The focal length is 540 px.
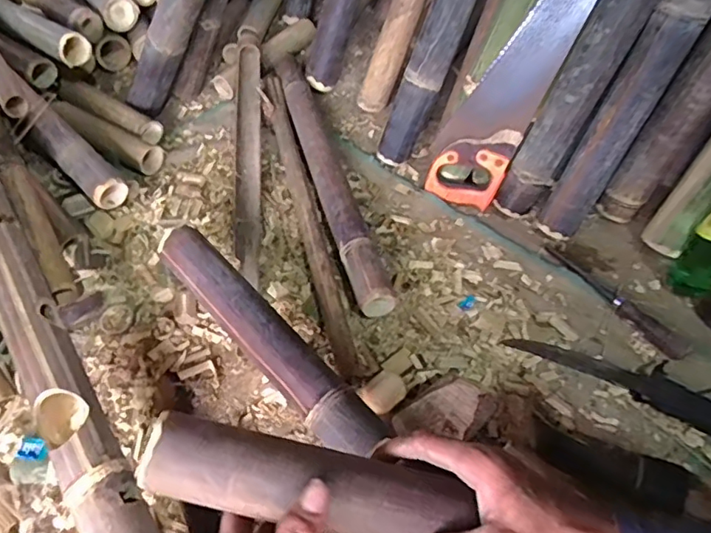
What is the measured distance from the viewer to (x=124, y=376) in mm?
706

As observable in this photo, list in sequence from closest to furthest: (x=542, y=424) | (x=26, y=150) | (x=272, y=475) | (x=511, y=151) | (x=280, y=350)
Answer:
(x=272, y=475) < (x=280, y=350) < (x=542, y=424) < (x=511, y=151) < (x=26, y=150)

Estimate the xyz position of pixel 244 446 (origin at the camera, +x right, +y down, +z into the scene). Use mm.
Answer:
(-81, 128, 391)

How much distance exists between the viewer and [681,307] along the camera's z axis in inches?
32.67

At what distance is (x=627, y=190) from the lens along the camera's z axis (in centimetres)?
87.5

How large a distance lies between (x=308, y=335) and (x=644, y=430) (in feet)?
1.429

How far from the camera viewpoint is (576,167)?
32.08 inches

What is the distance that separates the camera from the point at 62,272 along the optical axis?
720mm

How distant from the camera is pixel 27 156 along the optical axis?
983 millimetres

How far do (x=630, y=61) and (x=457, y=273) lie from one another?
1.202 feet

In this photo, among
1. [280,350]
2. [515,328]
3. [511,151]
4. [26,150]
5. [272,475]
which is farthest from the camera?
[26,150]

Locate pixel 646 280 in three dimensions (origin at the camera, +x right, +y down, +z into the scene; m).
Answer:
(0.432, 0.018, 0.856)

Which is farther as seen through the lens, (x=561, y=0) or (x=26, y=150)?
(x=26, y=150)

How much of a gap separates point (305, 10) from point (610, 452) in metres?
1.058

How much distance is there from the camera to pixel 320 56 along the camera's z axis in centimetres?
104.4

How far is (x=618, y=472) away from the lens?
663 millimetres

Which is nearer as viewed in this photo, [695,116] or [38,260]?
[38,260]

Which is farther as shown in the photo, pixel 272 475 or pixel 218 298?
pixel 218 298

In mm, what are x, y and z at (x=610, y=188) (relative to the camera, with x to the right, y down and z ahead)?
(408, -128, 910)

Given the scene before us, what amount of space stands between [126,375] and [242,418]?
167 millimetres

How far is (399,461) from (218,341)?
40.8cm

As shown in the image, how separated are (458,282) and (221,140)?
51.9 cm

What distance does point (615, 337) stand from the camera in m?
0.790
